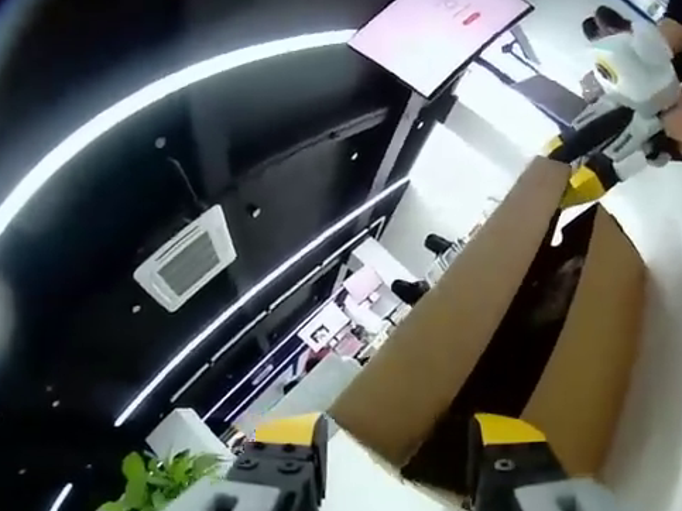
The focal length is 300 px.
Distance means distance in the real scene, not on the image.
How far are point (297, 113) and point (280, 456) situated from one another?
10.230 ft

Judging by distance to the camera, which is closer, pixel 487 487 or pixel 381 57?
pixel 487 487

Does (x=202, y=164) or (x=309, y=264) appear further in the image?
(x=309, y=264)

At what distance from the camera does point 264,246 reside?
392.9cm

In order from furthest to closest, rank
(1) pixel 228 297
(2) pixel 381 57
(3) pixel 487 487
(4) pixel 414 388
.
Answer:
1. (1) pixel 228 297
2. (2) pixel 381 57
3. (4) pixel 414 388
4. (3) pixel 487 487

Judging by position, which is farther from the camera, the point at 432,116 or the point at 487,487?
the point at 432,116

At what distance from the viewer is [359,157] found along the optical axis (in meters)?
4.318

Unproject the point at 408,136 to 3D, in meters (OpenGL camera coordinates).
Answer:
(1.112, 2.119, -4.846)

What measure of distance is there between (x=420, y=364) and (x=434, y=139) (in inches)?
221.11

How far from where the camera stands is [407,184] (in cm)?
588.5

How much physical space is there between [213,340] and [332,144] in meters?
3.388

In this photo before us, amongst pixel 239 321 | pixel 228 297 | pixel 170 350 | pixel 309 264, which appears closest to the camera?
pixel 170 350

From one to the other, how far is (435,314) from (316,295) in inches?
248.99

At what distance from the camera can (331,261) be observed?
5.973m

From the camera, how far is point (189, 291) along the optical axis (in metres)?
2.731

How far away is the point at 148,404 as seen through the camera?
11.576ft

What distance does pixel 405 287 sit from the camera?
11.057 feet

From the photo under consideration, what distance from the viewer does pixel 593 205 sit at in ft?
0.698

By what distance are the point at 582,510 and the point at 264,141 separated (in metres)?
3.044

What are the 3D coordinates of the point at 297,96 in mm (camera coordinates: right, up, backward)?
(-476, 1542, -2591)

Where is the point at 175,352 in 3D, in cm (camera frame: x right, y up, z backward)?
(-226.6, -119.2, -339.5)

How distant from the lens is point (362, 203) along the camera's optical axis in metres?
5.462

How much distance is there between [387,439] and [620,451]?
6.18 inches
